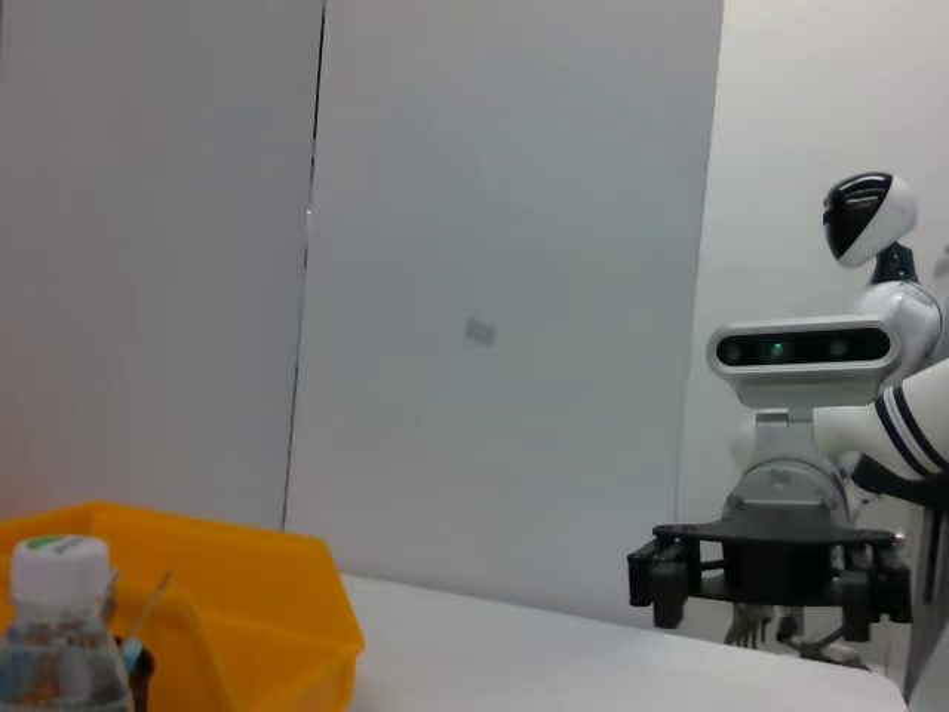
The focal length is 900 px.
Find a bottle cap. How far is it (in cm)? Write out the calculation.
Location: (61, 571)
Edge pixels: (60, 536), (60, 605)
Size in the image = 605 - 536 = 69 px
Real size ≈ 2.5 cm
Depth = focal length · real size / size in the image = 900 · 2.5 / 69 = 32.6 cm
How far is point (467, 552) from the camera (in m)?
0.907
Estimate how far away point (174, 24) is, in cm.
72.0
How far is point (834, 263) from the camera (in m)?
2.438
